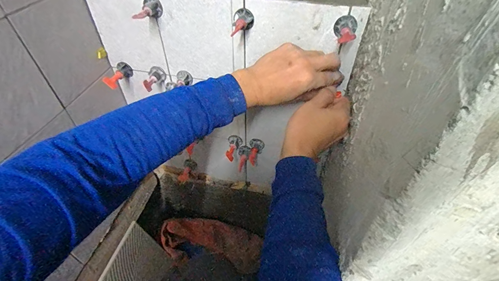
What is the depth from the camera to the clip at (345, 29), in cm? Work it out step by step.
Edges: (344, 15), (344, 43)
Real span across the line of sight ≈ 3.9 cm
Span in the image = 43 - 15 = 28 px
Focal length ≈ 260 px
Depth = focal length * real span / span in the image = 260 * 3.9 / 28 = 36.2 cm
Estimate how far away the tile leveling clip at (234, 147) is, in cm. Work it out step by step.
Edges: (239, 136), (227, 158)
Real span across the line of sight ≈ 5.5 cm
Span in the image = sqrt((239 - 227)^2 + (158 - 136)^2) = 25 px
Depth = focal length * real span / span in the image = 260 * 5.5 / 25 = 57.2 cm
